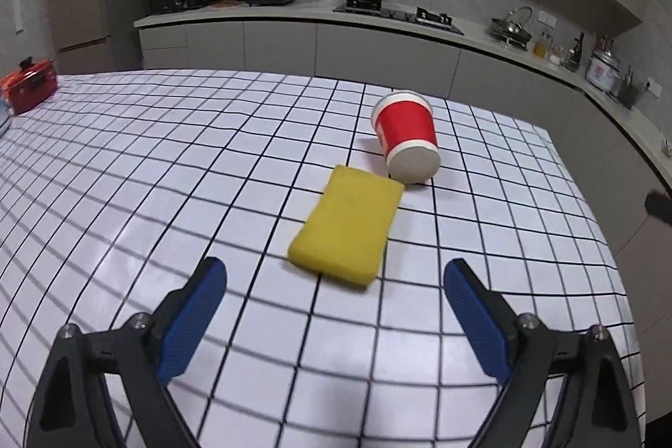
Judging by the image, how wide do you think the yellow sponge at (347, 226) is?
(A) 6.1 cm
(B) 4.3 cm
(A) 6.1 cm
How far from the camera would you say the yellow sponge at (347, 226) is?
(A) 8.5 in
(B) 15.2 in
(A) 8.5 in
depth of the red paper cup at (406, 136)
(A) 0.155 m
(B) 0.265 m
(B) 0.265 m
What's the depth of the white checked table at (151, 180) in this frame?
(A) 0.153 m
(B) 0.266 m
(B) 0.266 m
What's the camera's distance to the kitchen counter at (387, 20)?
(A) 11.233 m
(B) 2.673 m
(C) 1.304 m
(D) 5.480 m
(C) 1.304 m
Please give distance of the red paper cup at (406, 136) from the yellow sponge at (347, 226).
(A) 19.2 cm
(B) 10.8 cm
(B) 10.8 cm
